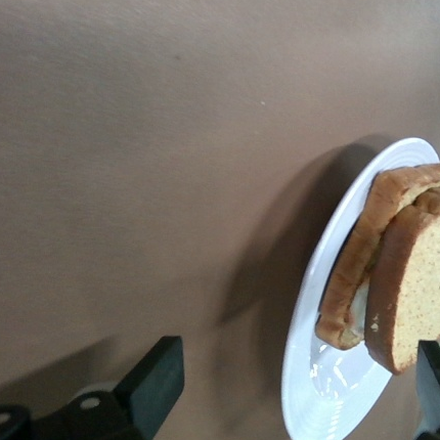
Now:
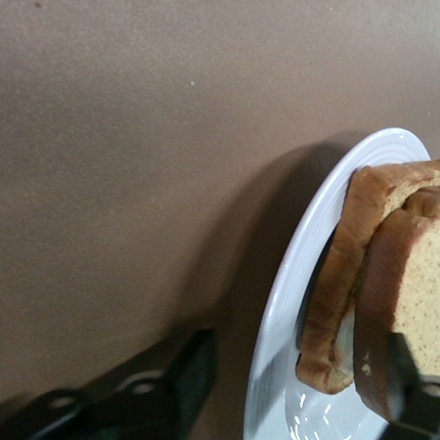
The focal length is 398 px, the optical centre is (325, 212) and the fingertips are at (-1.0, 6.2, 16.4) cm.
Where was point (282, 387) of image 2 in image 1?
[307, 341]
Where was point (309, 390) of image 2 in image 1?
[325, 345]
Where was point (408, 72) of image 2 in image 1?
[429, 81]
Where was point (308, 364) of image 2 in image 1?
[326, 324]
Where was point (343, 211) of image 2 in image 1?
[366, 204]
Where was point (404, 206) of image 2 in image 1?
[414, 203]
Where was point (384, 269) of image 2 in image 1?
[394, 252]
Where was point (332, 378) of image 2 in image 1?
[344, 336]
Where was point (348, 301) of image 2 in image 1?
[363, 275]
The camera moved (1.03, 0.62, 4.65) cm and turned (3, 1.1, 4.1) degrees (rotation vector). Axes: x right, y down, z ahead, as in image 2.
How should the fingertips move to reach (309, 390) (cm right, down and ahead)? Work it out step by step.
Match in image 1: (325, 345)
Lens distortion: small
Without the rotation = (325, 345) rotated by (-3, -1.1, -4.1) degrees = (328, 369)
Parallax in y = 369 - 390 = -21 px
Pixels from centre = 369 - 212 = 157 px
Depth = (focal length * move down - pixels from centre * move ahead) / parallax = (398 * 0.62 - 157 * 4.65) / (-21) = (246.76 - 730.05) / (-21) = -483.29 / (-21) = 23.0 cm
Right of the camera = (x - centre x) * depth / focal length = (309 - 325) * 23.0 / 398 = -0.9 cm
Down from the camera = (y - centre y) * depth / focal length = (390 - 212) * 23.0 / 398 = 10.3 cm
Offset = (right, down, depth) - fingertips = (-0.9, 10.3, 23.0) - (-1.0, 6.2, 16.4) = (0.1, 4.1, 6.6) cm
Would closing now pinch that exact spot? no
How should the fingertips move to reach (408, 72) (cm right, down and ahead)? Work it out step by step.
Match in image 1: (429, 81)
Lens distortion: small
Without the rotation = (429, 81) rotated by (-3, -1.1, -4.1) degrees = (411, 98)
Parallax in y = 98 - 72 = 26 px
Pixels from centre = 98 - 212 = -114 px
Depth = (focal length * move down - pixels from centre * move ahead) / parallax = (398 * 0.62 - (-114) * 4.65) / 26 = (246.76 - (-530.1)) / 26 = 776.86 / 26 = 29.9 cm
Right of the camera = (x - centre x) * depth / focal length = (408 - 325) * 29.9 / 398 = 6.2 cm
Down from the camera = (y - centre y) * depth / focal length = (72 - 212) * 29.9 / 398 = -10.5 cm
Offset = (right, down, depth) - fingertips = (6.2, -10.5, 29.9) - (-1.0, 6.2, 16.4) = (7.2, -16.7, 13.5) cm
Would closing now pinch that exact spot? no
